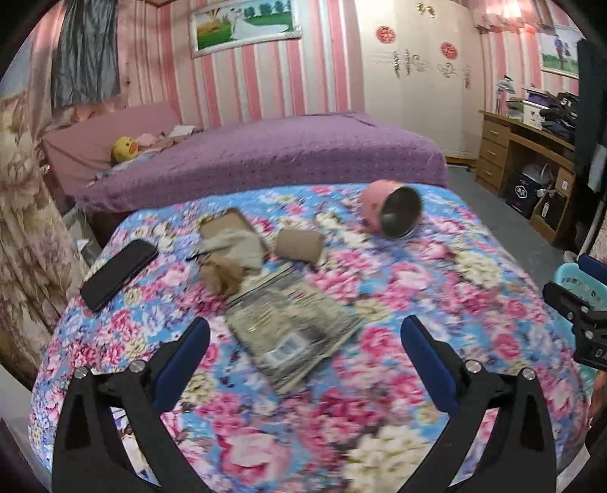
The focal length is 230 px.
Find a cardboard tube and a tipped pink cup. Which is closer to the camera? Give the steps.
Cardboard tube: at (300, 247), depth ≈ 28.0 cm
Tipped pink cup: at (391, 214), depth ≈ 33.3 cm
Depths: 28.0 < 33.3
Answer: cardboard tube
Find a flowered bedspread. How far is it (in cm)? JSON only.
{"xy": [436, 288], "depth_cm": 22.9}
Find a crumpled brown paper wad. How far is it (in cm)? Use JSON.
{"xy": [222, 275], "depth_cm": 23.3}
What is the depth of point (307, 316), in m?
0.209
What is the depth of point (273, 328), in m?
0.207
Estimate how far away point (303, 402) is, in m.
0.152
